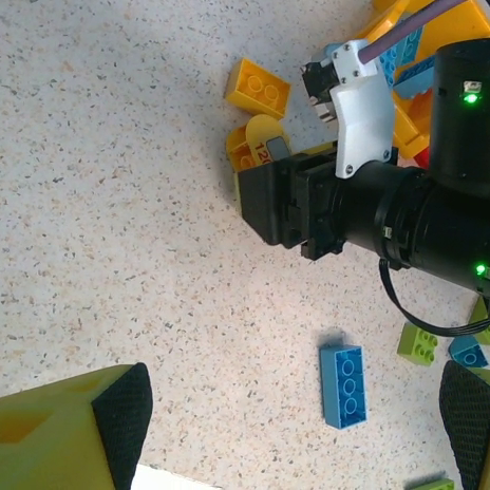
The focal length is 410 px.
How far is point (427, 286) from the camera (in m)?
0.456
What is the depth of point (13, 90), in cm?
25.2
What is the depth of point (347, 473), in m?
0.365
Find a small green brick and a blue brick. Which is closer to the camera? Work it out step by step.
Small green brick: at (416, 342), depth ≈ 40.9 cm
Blue brick: at (341, 363), depth ≈ 34.9 cm
Depths: 34.9 < 40.9
Closer to the camera: blue brick
